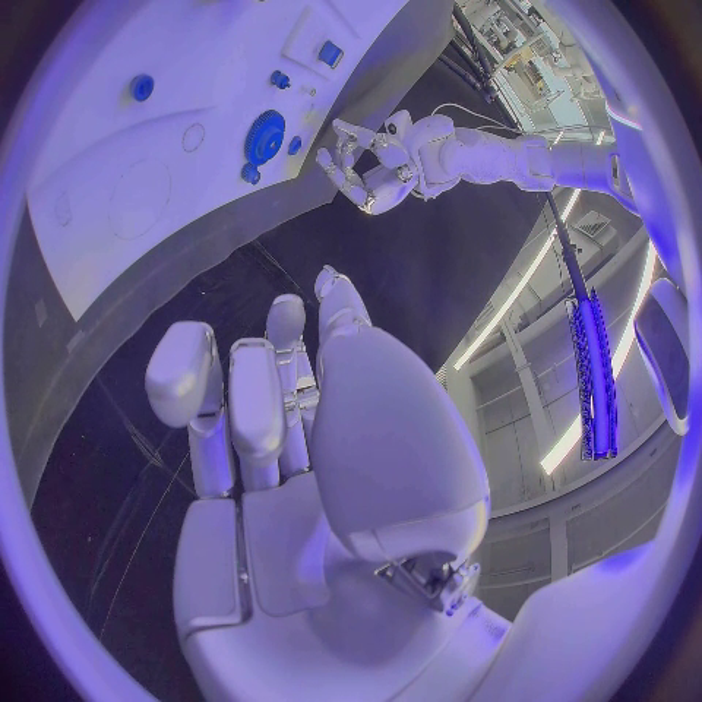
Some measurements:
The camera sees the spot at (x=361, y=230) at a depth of 1.02 meters.
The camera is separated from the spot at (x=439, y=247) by 1.05 meters.
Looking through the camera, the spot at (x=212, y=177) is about 0.16 meters away.
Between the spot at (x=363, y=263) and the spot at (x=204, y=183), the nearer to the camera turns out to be the spot at (x=204, y=183).
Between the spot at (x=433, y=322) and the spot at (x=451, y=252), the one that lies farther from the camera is the spot at (x=433, y=322).
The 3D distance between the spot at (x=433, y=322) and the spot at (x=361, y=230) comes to 0.72 meters.
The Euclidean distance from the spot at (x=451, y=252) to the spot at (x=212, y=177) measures 1.26 meters.
